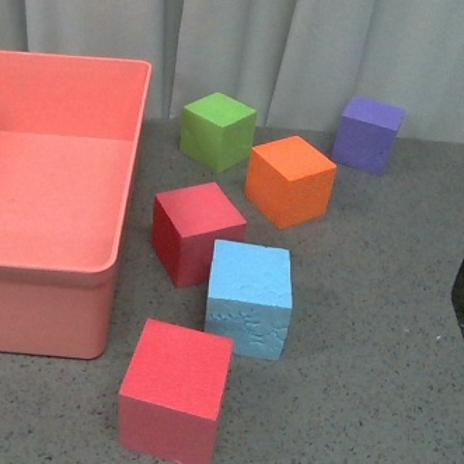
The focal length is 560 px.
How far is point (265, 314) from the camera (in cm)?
39.4
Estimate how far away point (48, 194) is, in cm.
57.4
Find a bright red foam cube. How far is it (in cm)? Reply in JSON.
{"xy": [174, 380], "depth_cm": 33.6}
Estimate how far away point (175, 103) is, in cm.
71.1
